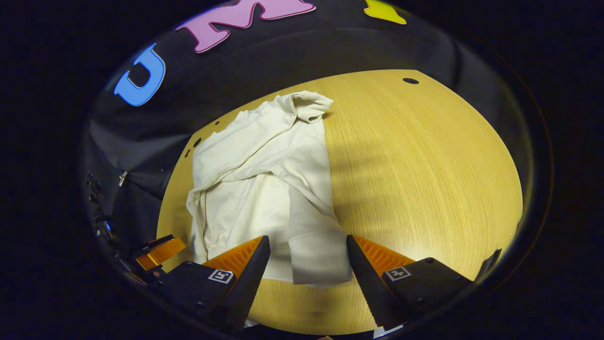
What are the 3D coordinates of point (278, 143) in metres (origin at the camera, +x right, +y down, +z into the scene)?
(-0.048, -0.066, 0.284)

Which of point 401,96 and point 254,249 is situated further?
point 401,96

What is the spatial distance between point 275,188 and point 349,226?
0.129 metres

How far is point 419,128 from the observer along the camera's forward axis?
0.204 meters

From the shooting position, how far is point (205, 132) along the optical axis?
53.8 centimetres

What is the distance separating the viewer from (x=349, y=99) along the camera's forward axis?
31.6 centimetres

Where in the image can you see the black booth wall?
[155, 132]

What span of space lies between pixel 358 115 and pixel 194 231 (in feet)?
1.397

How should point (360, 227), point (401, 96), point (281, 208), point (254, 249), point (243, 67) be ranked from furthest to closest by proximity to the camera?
point (243, 67) → point (401, 96) → point (281, 208) → point (360, 227) → point (254, 249)

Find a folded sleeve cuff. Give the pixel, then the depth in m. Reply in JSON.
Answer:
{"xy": [321, 259], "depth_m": 0.114}

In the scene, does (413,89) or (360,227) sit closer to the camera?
(360,227)

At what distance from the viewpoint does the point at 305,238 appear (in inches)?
5.19

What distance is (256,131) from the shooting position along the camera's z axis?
312 millimetres

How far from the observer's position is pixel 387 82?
31.5cm

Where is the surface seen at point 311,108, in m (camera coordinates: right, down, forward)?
(0.018, -0.148, 0.277)

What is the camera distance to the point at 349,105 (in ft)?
0.987

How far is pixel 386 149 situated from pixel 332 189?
0.113 metres

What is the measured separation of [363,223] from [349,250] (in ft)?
0.188

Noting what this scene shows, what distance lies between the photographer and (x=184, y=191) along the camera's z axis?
0.366 m
